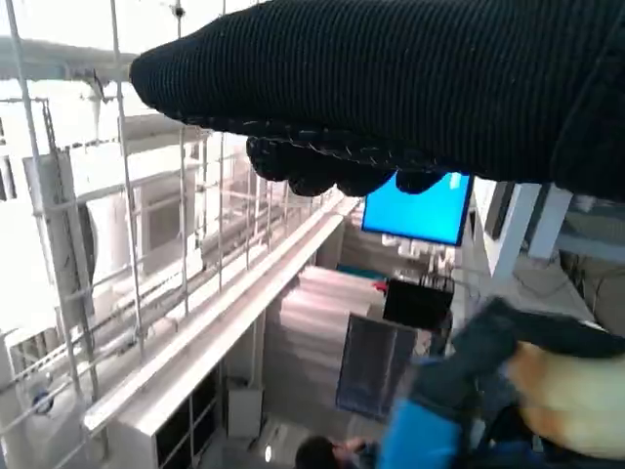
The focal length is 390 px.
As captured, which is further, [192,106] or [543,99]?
[192,106]

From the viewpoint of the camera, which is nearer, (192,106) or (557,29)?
(557,29)

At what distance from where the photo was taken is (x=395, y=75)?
0.196ft

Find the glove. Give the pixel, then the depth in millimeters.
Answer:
(410, 97), 60 millimeters

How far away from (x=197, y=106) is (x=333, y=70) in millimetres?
27

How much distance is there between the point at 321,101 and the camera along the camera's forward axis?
0.065 m

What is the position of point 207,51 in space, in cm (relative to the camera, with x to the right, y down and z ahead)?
(-1.8, -3.2, 7.0)

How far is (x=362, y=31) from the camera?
0.061 meters

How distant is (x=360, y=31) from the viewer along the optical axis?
0.061 metres

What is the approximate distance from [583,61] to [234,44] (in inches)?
2.05

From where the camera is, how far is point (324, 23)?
0.204 ft

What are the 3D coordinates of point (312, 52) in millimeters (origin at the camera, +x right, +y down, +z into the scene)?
(0, -29, 63)

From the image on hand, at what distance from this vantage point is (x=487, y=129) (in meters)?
0.057

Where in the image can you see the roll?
(558, 391)

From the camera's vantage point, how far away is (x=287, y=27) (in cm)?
6.4

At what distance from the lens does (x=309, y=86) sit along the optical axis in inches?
2.53

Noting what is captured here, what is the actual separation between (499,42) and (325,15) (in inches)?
1.05
